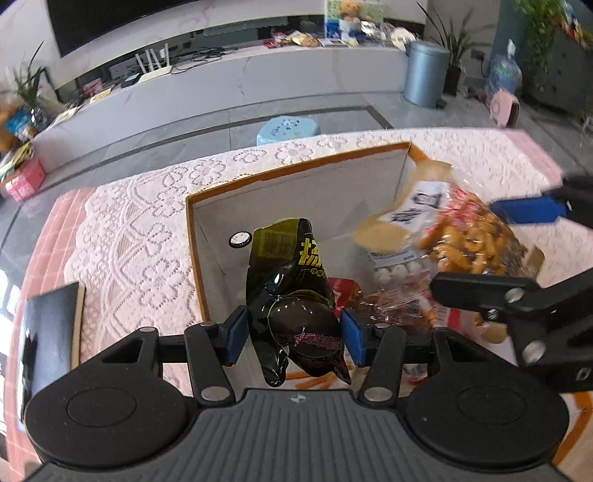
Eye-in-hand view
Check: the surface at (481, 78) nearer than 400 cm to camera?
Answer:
yes
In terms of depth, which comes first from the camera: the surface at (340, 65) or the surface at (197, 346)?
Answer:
the surface at (197, 346)
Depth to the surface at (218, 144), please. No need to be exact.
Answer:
about 121 cm
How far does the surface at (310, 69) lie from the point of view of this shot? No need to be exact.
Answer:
about 134 cm
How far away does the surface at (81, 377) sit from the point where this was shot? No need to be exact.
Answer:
about 5 cm
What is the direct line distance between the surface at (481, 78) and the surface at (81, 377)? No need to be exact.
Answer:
about 282 cm
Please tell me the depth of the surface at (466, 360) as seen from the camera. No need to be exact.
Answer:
about 8 cm
